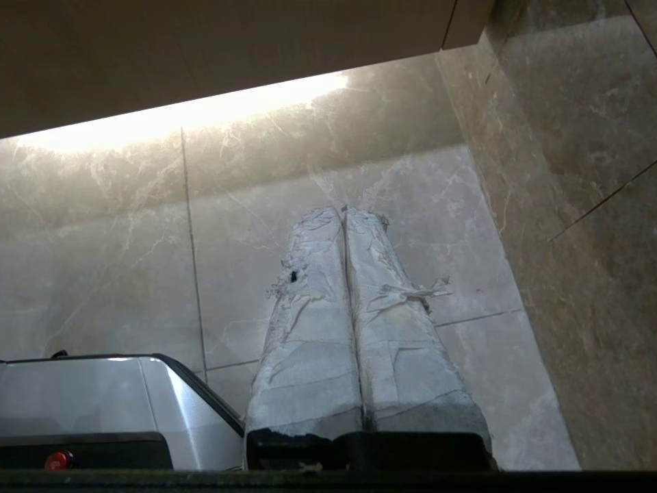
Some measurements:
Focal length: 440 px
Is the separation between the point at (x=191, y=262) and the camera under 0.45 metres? No.
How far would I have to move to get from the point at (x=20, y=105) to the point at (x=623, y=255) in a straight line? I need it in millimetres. Around 830 millimetres, point to point.
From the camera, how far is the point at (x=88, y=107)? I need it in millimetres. The camera is 663 millimetres from the point at (x=88, y=107).
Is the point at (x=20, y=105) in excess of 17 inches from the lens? Yes.
